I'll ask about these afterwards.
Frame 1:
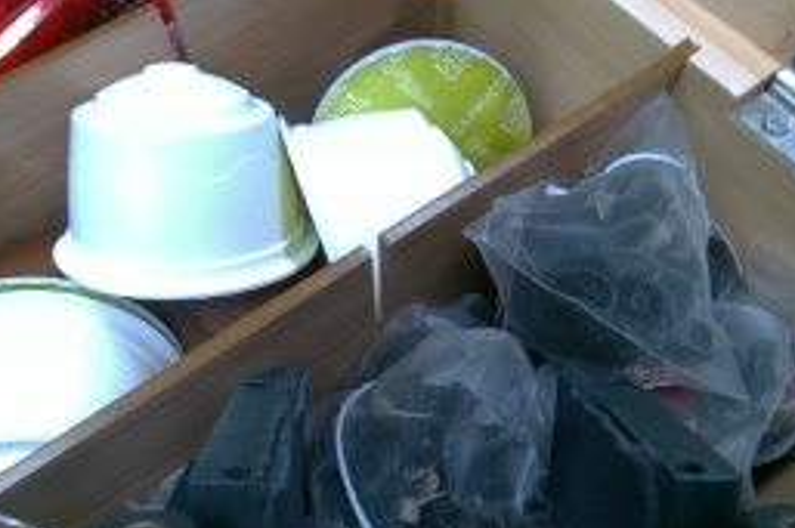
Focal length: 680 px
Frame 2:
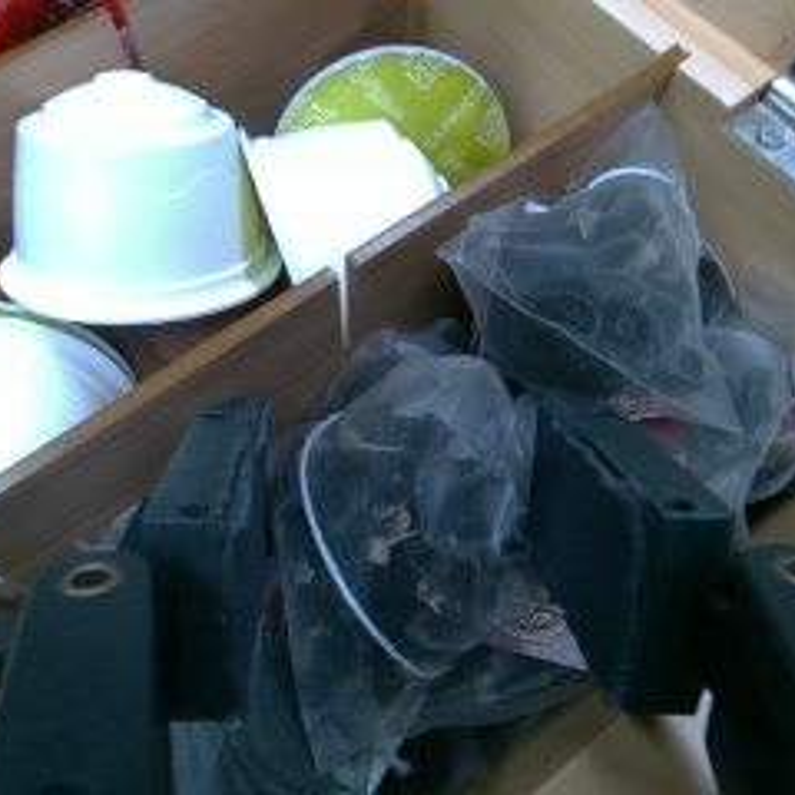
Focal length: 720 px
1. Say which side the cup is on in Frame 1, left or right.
left
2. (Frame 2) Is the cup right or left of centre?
left
